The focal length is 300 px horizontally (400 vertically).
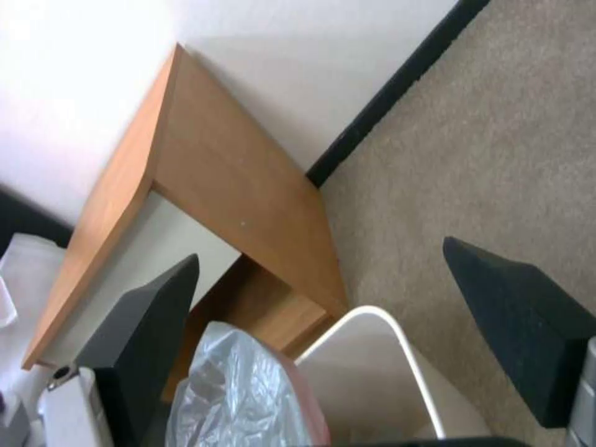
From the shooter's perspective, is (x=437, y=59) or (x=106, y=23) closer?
(x=106, y=23)

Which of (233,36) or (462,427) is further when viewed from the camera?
(233,36)

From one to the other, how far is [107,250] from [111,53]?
14.04 inches

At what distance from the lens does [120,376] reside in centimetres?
7.2

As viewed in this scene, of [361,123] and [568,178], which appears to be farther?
[361,123]

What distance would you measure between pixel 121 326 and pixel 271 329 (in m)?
0.603

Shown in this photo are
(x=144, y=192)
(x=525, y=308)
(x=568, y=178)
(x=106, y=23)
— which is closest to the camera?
(x=525, y=308)

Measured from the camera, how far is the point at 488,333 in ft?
0.326

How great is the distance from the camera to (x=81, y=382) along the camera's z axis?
6.6 cm

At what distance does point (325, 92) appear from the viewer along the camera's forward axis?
2.290 ft

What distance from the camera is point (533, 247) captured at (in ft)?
1.465

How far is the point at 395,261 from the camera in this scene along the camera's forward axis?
1.966ft

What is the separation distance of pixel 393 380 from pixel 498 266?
0.303 metres

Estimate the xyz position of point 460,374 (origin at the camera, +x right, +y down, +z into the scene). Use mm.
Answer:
(245, 172, 454)

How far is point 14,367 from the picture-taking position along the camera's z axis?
1.748ft

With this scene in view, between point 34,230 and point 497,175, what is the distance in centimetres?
98.0

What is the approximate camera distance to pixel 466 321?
0.474m

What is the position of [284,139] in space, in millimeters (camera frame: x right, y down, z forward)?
(-36, -153, 745)

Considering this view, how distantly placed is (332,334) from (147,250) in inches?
10.69

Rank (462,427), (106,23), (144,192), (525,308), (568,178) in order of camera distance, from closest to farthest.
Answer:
(525,308), (462,427), (144,192), (568,178), (106,23)

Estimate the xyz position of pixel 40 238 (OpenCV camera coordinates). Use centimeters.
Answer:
(-61.0, 2.7, 70.4)

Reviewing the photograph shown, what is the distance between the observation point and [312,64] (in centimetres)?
65.8

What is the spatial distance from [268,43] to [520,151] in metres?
0.487
